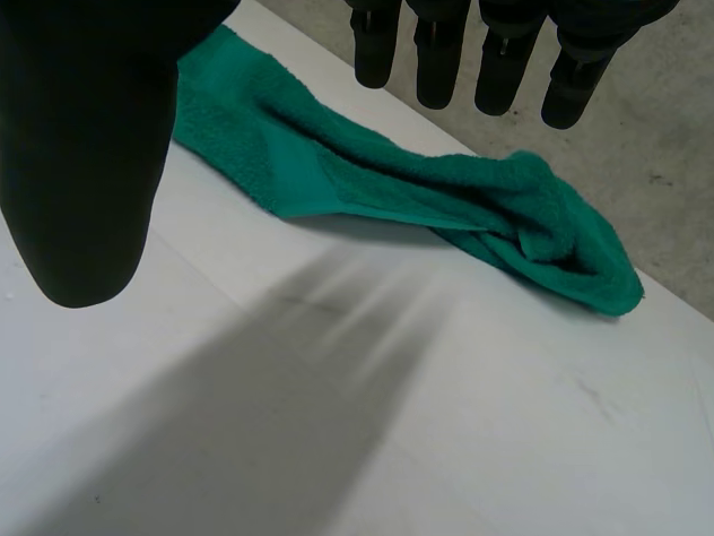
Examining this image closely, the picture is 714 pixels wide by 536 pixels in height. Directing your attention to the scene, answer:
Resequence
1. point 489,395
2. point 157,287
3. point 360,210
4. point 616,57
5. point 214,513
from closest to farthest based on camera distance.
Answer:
point 214,513
point 157,287
point 489,395
point 360,210
point 616,57

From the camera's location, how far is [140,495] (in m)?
0.148

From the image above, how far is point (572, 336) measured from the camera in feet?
1.215

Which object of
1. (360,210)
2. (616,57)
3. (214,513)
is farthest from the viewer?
(616,57)

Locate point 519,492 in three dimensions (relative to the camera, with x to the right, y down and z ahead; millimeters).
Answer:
(82, 113, 224)

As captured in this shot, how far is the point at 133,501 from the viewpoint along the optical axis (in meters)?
0.146

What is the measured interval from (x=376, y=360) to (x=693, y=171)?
550 millimetres

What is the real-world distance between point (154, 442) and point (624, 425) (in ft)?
0.993

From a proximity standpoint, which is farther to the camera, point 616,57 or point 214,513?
point 616,57

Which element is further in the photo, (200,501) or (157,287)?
(157,287)

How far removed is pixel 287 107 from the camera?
0.380m

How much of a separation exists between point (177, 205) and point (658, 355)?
444 millimetres

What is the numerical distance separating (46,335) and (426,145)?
50.1cm

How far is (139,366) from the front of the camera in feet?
0.592

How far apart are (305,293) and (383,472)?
0.106 metres

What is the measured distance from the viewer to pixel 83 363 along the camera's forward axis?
0.171m

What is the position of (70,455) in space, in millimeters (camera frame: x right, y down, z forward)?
(-96, 63, 148)

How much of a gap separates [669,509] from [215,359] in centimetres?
27.9

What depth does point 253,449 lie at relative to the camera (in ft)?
0.584

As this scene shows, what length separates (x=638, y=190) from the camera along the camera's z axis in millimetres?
597

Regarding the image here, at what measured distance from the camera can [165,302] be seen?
21.0 cm

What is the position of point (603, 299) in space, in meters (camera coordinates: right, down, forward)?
(0.228, 0.029, 0.411)

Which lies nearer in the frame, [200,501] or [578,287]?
[200,501]
